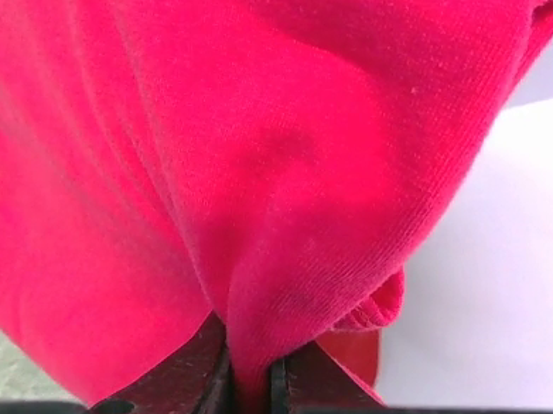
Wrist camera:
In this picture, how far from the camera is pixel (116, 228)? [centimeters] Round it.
19 centimeters
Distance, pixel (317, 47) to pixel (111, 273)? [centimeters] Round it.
12 centimeters
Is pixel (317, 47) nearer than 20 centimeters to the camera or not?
Yep
